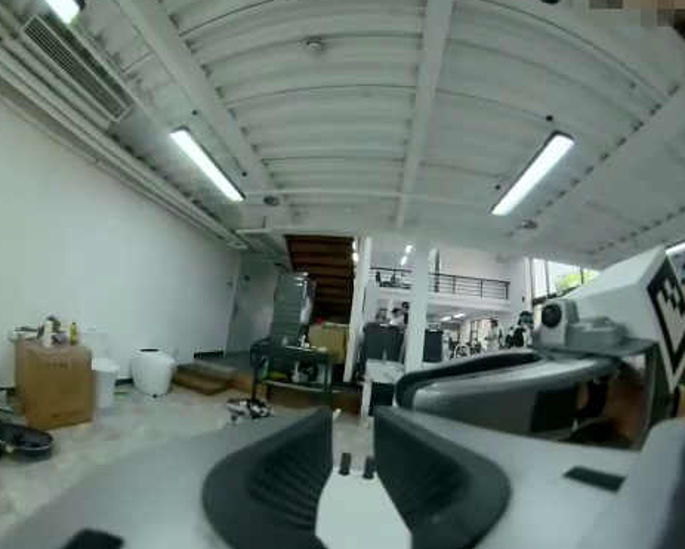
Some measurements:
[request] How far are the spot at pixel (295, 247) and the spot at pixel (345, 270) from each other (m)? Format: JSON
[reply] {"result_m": 1.04}
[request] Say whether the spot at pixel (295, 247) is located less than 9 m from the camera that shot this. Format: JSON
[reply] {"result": true}
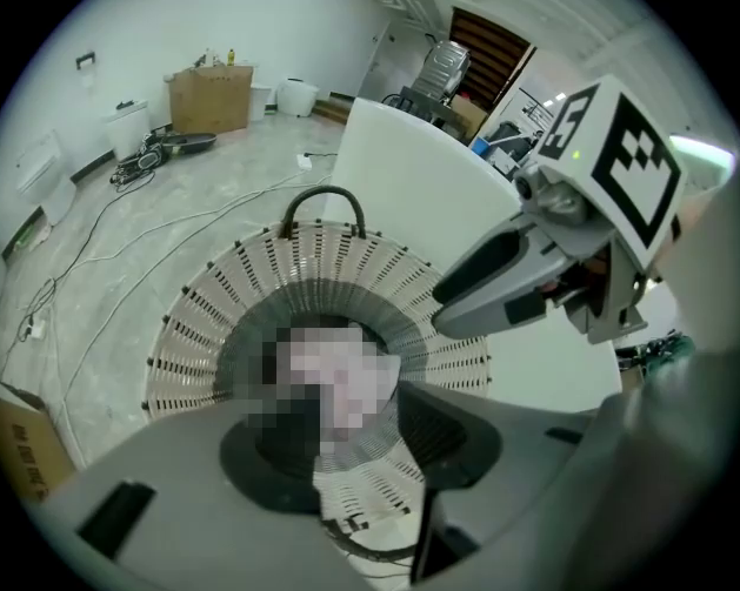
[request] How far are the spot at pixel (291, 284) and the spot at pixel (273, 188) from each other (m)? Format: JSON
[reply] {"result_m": 0.84}
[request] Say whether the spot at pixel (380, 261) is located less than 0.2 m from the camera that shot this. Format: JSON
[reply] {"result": false}
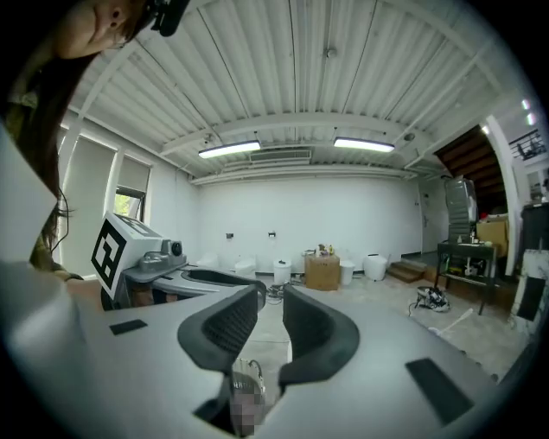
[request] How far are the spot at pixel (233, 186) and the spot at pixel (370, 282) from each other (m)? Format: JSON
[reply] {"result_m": 3.98}
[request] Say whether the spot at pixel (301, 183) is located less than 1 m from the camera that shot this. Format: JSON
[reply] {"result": false}
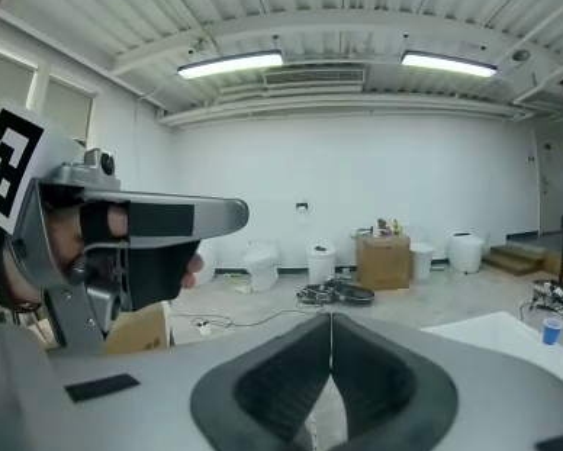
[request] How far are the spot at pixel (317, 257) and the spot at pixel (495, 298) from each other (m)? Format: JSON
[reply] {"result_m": 2.07}
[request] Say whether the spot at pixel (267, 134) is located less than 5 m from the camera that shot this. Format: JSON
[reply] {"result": true}
